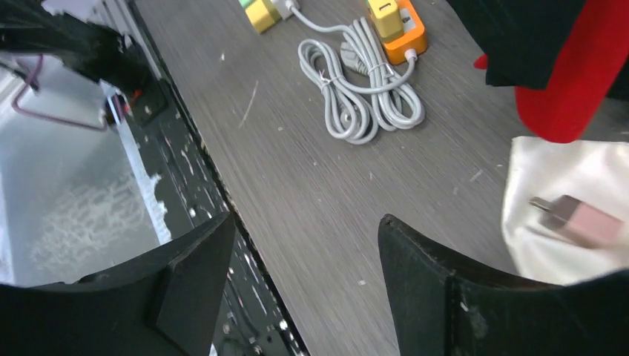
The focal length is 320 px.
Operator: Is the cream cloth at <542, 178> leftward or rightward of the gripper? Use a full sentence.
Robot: Aligning the TCP with the cream cloth at <542, 178> requires a shift to the right.
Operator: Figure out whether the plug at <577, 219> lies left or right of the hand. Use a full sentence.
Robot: Horizontally, the plug at <577, 219> is offset from the gripper to the right.
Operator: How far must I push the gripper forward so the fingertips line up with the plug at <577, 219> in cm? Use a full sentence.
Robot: In the gripper's forward direction, the gap from the tips to the plug at <577, 219> measures 6.5 centimeters.
